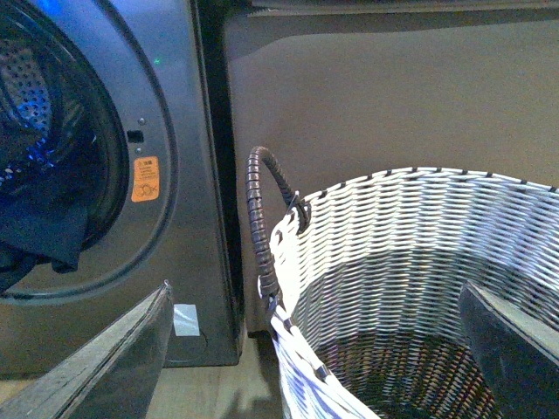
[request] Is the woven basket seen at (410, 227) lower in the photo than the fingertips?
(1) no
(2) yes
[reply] (1) no
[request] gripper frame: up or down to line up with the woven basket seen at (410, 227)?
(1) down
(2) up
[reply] (1) down
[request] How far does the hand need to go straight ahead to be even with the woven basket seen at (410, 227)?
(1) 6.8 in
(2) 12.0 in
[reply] (2) 12.0 in
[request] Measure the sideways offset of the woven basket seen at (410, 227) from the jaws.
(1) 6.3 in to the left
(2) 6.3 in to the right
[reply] (2) 6.3 in to the right
